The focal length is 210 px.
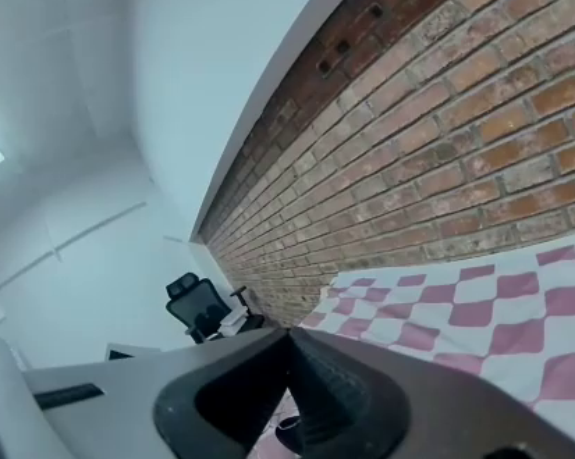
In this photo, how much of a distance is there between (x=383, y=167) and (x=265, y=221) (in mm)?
705

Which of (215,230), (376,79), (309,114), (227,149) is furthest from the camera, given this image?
(215,230)

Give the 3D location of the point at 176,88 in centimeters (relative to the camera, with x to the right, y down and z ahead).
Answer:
(-54.8, -68.6, 84.8)

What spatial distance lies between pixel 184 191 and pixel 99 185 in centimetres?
161.2

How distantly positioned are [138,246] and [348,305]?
8.018 feet

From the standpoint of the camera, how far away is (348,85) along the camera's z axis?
1.524 feet

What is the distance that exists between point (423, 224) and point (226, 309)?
197.3cm

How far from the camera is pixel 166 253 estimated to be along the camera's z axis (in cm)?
227.1

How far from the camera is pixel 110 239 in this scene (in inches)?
79.08

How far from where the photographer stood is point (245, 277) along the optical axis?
1840 mm

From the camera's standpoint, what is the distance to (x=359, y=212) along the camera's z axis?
0.638 metres

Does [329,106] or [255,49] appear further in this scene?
[329,106]

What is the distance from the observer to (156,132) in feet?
4.584

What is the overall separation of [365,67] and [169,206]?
2.418m

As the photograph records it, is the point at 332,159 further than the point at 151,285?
No

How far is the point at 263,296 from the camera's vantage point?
1.747 m

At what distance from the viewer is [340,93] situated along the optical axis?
19.41 inches

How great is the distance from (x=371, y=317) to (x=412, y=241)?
24.8 centimetres

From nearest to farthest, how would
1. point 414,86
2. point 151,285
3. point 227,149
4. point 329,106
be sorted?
point 414,86, point 329,106, point 227,149, point 151,285

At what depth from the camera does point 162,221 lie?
2.317 metres

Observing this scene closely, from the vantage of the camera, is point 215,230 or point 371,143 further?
point 215,230

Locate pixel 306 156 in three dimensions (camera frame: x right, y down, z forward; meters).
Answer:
(0.065, -0.248, 0.687)

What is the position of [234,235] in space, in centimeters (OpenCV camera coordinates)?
(-39.1, 4.6, 153.2)
